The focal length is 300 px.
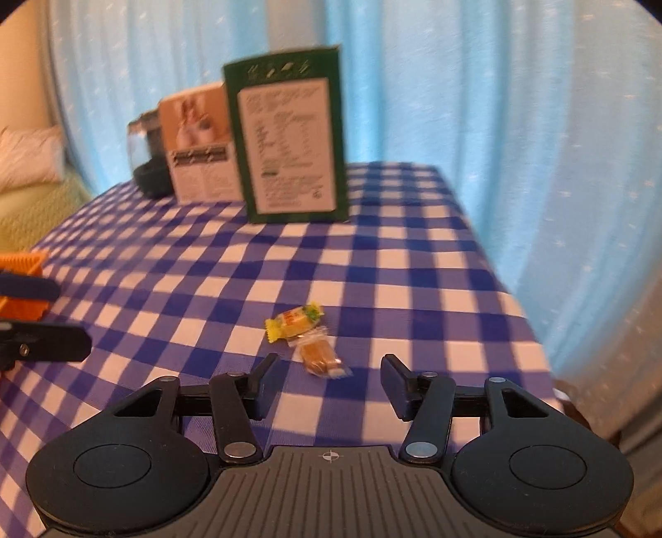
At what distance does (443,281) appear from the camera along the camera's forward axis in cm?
26.5

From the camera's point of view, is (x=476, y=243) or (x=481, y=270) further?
(x=476, y=243)

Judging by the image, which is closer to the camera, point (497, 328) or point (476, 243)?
point (497, 328)

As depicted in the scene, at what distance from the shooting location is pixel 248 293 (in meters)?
0.274

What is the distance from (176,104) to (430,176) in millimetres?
427

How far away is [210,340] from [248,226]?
0.180 meters

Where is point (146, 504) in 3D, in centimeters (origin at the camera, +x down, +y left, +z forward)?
(3.8, 3.2, 3.6)

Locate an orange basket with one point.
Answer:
[25,265]

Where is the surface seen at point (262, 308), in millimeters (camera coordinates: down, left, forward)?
(19, 57, 258)

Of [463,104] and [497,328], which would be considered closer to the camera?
[497,328]

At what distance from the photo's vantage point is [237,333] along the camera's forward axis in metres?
0.239

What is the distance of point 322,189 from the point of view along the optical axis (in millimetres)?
339

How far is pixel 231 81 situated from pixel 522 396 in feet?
1.158

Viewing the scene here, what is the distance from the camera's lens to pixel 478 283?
0.852 feet

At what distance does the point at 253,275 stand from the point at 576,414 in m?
1.206

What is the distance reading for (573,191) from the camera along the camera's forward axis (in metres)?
0.451

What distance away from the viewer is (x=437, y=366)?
7.96 inches

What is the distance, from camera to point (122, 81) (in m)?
0.682
